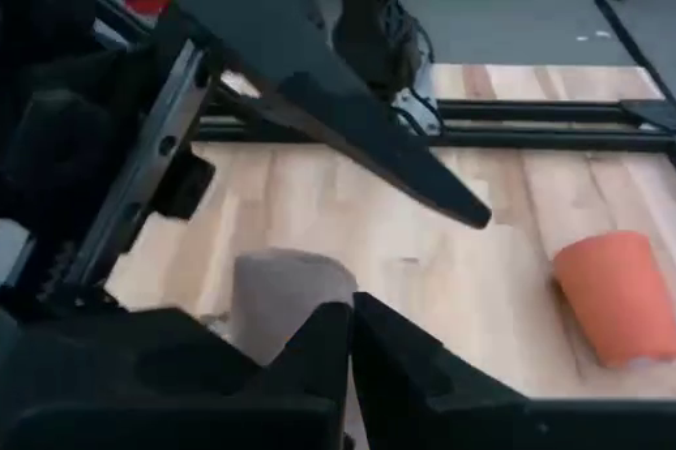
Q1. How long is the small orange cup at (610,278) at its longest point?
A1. Roughly 10.4 cm at its longest.

